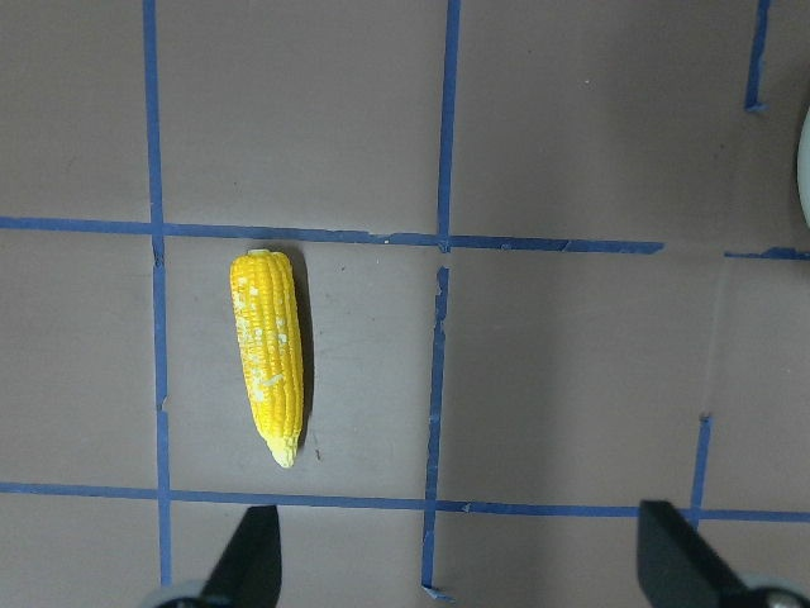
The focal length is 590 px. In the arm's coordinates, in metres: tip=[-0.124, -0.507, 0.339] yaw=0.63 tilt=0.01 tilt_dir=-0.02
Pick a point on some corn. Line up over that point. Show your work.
Corn: pixel (262, 291)
Spot straight below the gripper: (422, 326)
Offset right in the image ≈ -0.122 m
Offset up in the image ≈ 0.036 m
Image right, in the arm's axes = (cos(yaw), sin(yaw)) = (cos(0.63), sin(0.63)) = (0.808, 0.589)
Image up, in the arm's axes = (-sin(yaw), cos(yaw)) = (-0.589, 0.808)
Move = offset right * image right + offset up * image up = -0.122 * (0.808, 0.589) + 0.036 * (-0.589, 0.808) = (-0.120, -0.043) m
Target = tip + move = (-0.124, -0.507) + (-0.120, -0.043) = (-0.244, -0.550) m
Distance to move = sqrt((-0.120)^2 + (-0.043)^2) = 0.127 m
Lined up before moving (within 0.02 m)? 0.127 >= 0.02, so no
